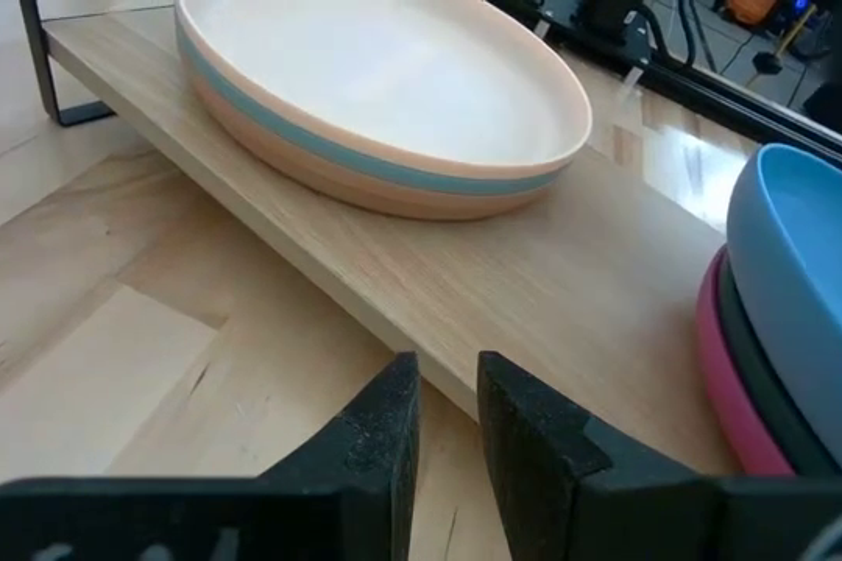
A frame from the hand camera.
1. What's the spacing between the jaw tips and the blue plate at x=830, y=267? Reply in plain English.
roughly 21.5 cm
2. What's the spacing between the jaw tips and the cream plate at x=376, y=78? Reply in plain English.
roughly 17.5 cm
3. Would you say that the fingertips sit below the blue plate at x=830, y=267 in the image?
Yes.
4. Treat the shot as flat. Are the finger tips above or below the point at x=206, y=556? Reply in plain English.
The finger tips appear above the point at x=206, y=556 in the shot.
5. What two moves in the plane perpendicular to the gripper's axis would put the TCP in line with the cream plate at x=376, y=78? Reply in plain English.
Move 2.6 cm to the left and 6.2 cm up.
